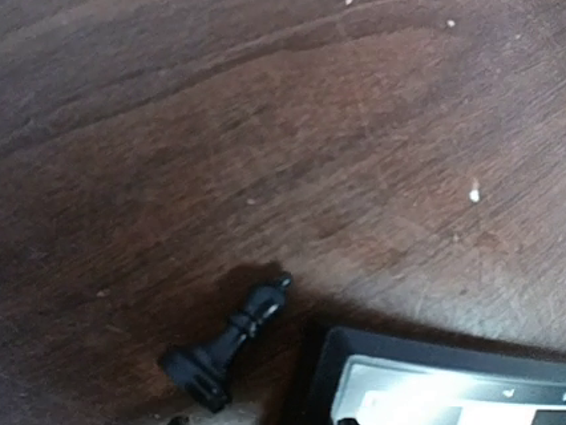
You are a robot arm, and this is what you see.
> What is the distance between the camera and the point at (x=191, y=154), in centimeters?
10.6 centimeters
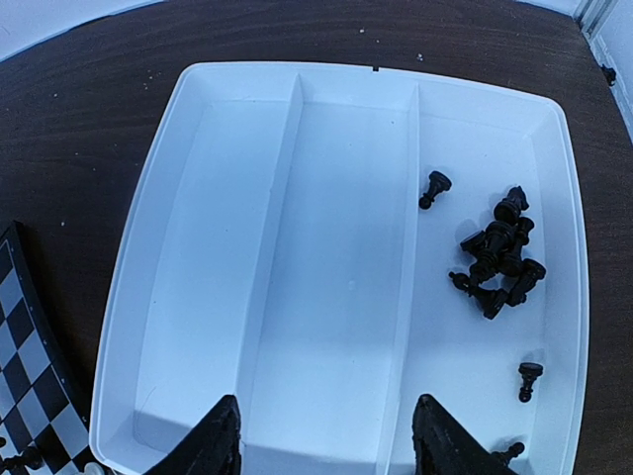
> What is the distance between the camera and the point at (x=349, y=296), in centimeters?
19.4 centimeters
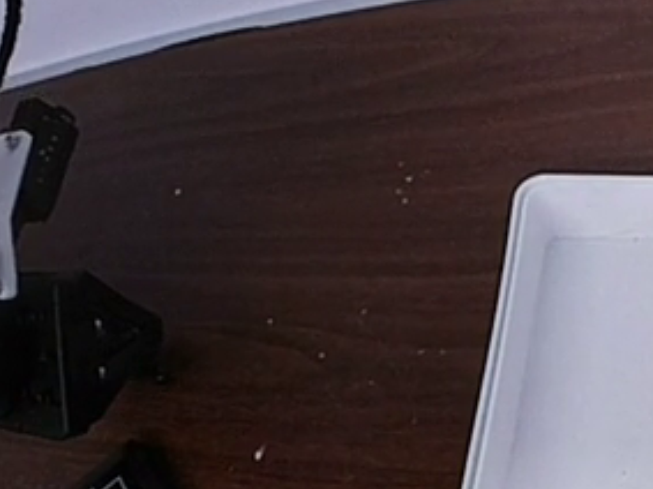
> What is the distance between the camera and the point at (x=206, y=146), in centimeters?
46.9 centimeters
